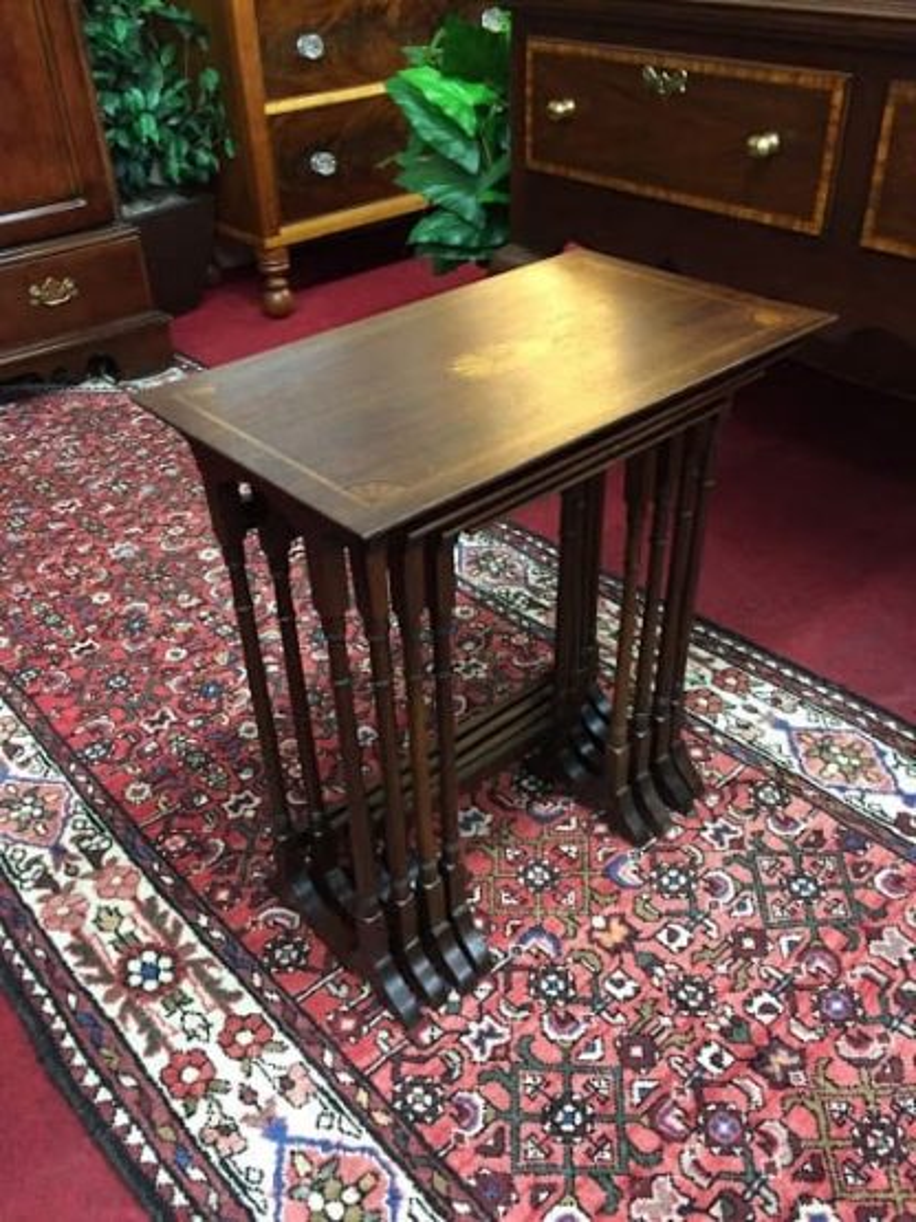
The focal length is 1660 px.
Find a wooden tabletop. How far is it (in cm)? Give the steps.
Pixel: (474, 384)
Opposite edges: (190, 437), (818, 311)
Apparent size = sqrt((818 - 190)^2 + (437 - 311)^2) = 641 px
Actual size: about 59.4 cm
Distance from the camera = focal length * actual size / apparent size = 1660 * 59.4 / 641 = 153.8 cm
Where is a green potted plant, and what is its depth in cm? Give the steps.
Pixel: (456, 139)
Opposite edges: (456, 265), (459, 18)
Apparent size = sqrt((459 - 456)^2 + (265 - 18)^2) = 247 px
Actual size: about 38.9 cm
Distance from the camera = focal length * actual size / apparent size = 1660 * 38.9 / 247 = 261.4 cm
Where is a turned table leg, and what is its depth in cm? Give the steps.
Pixel: (355, 789)
Opposite edges: (320, 538), (404, 1022)
Apparent size = sqrt((404 - 320)^2 + (1022 - 538)^2) = 491 px
Actual size: about 47.2 cm
Distance from the camera = focal length * actual size / apparent size = 1660 * 47.2 / 491 = 159.6 cm
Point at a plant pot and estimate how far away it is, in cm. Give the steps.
Pixel: (175, 245)
Opposite edges: (170, 192), (181, 313)
Apparent size = sqrt((181 - 170)^2 + (313 - 192)^2) = 121 px
Actual size: about 23.1 cm
Distance from the camera = focal length * actual size / apparent size = 1660 * 23.1 / 121 = 316.9 cm
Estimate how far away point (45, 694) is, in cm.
208.3
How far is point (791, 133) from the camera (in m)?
1.89
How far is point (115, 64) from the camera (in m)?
2.94
